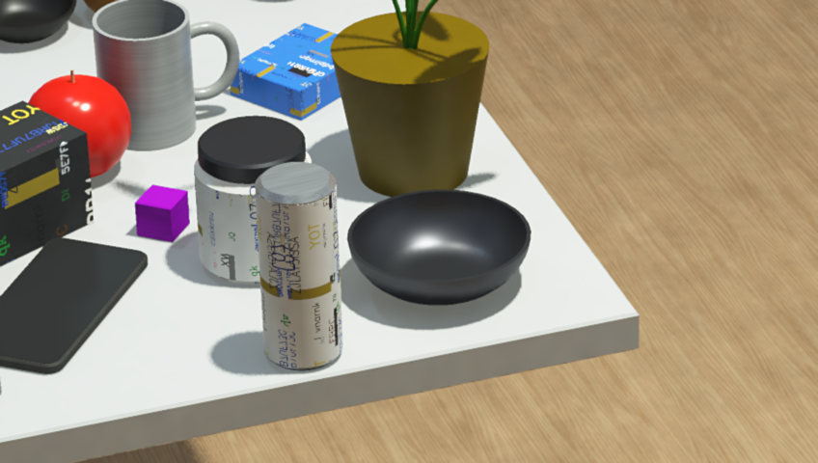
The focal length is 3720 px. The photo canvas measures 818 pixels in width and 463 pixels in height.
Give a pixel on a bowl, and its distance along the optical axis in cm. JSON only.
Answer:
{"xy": [439, 245], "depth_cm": 259.7}

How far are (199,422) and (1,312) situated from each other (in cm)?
17.5

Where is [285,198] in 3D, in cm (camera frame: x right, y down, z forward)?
(-8.0, -2.2, 240.6)

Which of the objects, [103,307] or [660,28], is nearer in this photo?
[103,307]

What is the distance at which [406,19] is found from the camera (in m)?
2.639

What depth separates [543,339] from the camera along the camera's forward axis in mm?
2510

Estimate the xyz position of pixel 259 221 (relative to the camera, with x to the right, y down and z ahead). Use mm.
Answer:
(-98, -7, 2430)

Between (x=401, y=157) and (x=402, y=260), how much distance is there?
95 millimetres

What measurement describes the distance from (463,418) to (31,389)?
1286mm

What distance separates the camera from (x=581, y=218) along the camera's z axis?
13.278 ft

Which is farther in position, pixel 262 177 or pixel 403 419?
pixel 403 419

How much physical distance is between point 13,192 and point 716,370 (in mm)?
1335

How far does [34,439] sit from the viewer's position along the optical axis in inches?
95.25

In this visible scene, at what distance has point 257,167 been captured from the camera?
252.3 cm

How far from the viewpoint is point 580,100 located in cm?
428.1

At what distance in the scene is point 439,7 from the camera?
4.498 metres

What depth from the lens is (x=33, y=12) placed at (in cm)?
293.2

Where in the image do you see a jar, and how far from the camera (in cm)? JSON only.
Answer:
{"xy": [233, 189], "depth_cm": 253.1}

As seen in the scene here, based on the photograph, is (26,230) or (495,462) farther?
(495,462)
